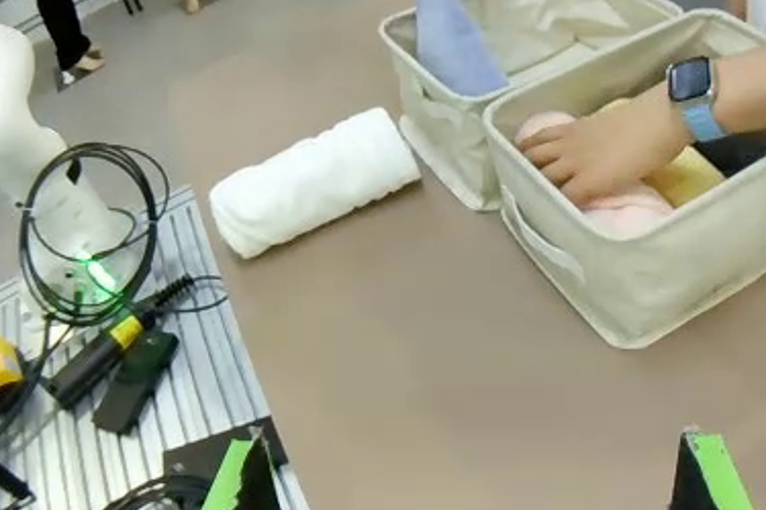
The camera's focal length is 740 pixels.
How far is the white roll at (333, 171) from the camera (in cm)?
76.2
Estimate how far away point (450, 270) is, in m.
0.70
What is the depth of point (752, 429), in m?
0.53
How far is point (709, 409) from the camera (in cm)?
54.9
